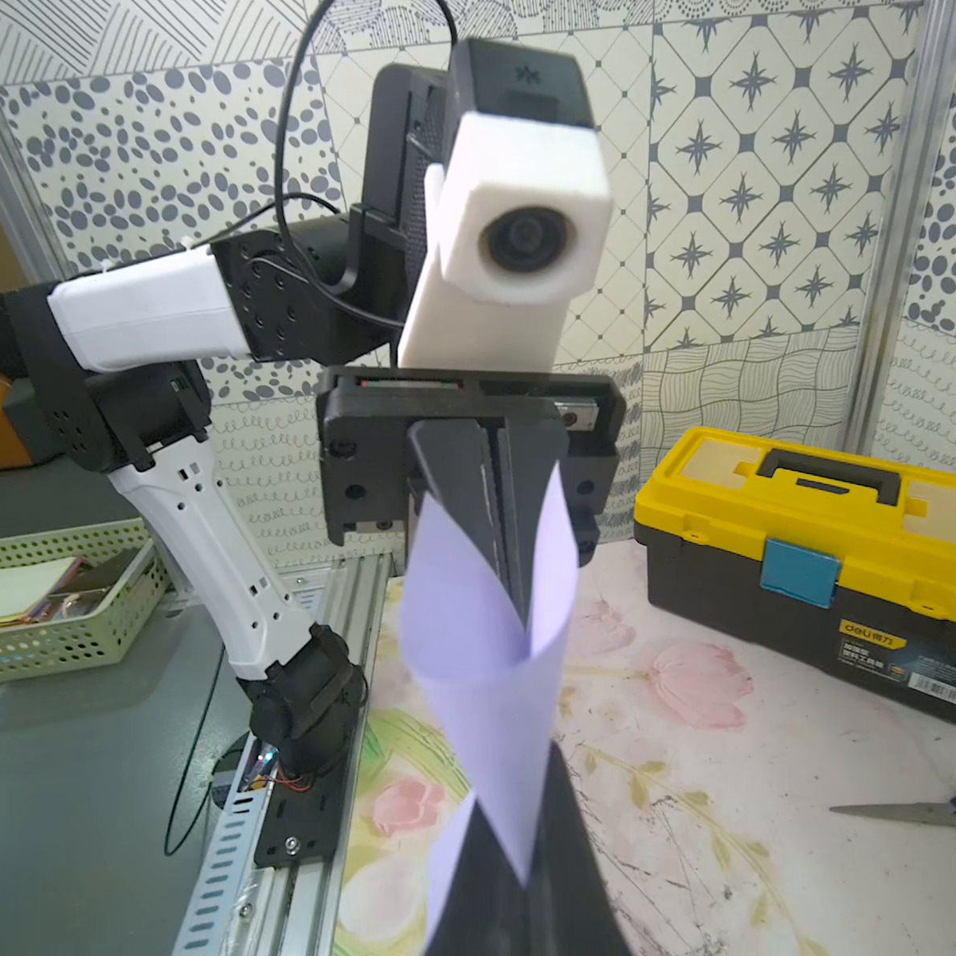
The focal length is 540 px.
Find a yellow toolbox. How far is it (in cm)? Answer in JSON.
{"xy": [867, 566], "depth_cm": 49.2}
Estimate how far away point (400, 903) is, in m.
0.45
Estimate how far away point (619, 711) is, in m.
0.57
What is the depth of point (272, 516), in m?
0.78
